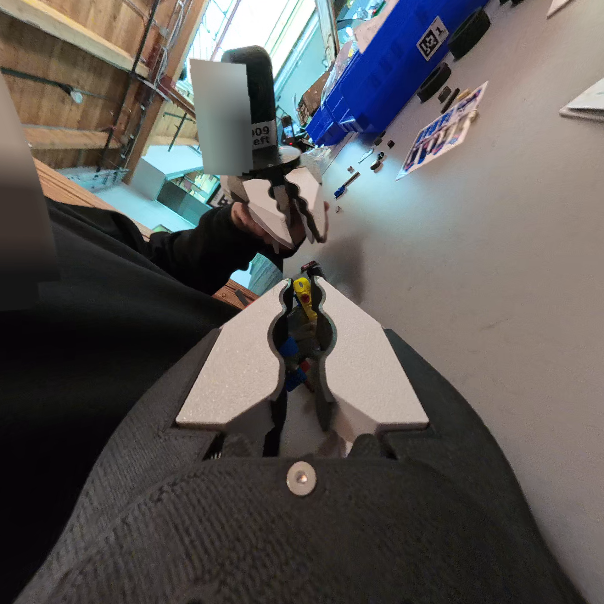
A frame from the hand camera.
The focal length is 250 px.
At what distance from the camera does the surface at (427, 403) appear? -> 6.8 centimetres or so.
Could you estimate how far the surface at (334, 129) is from the camera? -> 76.2 centimetres.
What distance separates the blue bin at (385, 75) from the camera? -> About 40.2 centimetres from the camera.
Depth of the surface at (93, 93) from the viewer? -> The depth is 363.9 centimetres.
What's the depth to the surface at (332, 207)? -> It's about 45.5 centimetres away.
Tell me whether the sticker sheet at (438, 134) is closer to the camera than the surface at (500, 523). -> Nope.
Along the viewing direction, how far away is the surface at (280, 30)? -> Its depth is about 462.3 centimetres.
